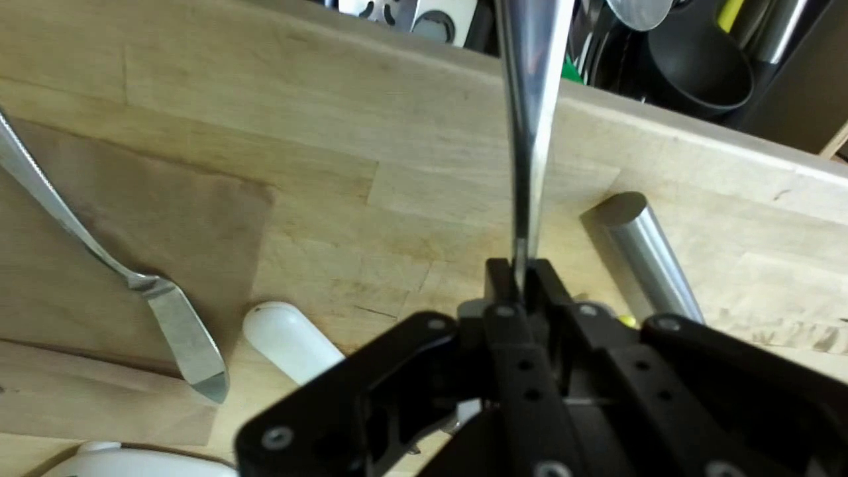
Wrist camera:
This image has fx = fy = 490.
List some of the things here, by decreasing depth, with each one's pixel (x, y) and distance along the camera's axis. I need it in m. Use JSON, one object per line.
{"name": "black ladle", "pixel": [688, 65], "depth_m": 0.349}
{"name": "white plastic object", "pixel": [279, 331], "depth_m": 0.237}
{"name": "silver metal cylinder", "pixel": [629, 238], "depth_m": 0.220}
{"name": "brown paper napkin", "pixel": [200, 230], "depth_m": 0.208}

